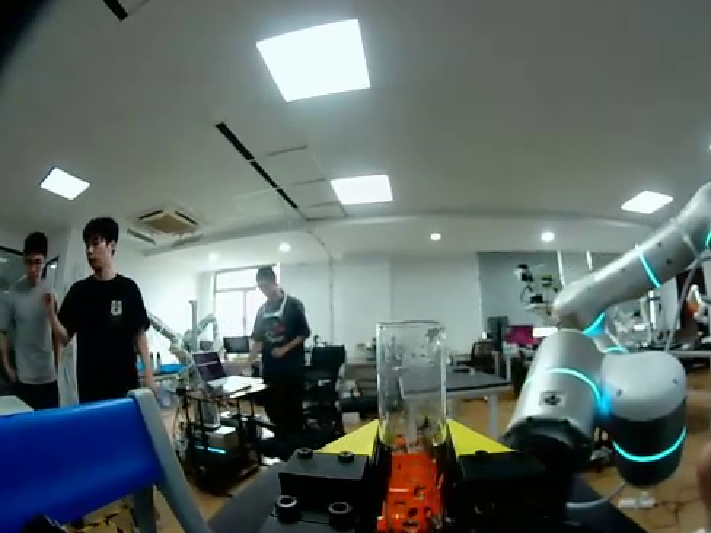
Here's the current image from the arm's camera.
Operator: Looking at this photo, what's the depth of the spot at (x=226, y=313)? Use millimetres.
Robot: About 5770 millimetres.
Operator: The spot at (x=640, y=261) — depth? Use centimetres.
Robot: About 40.9 centimetres.
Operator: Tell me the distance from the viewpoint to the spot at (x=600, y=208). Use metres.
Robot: About 3.245 metres.
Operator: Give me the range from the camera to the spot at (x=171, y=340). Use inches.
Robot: About 92.0 inches.
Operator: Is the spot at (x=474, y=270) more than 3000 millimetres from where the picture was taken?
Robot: Yes.
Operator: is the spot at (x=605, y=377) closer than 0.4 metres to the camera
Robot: Yes.
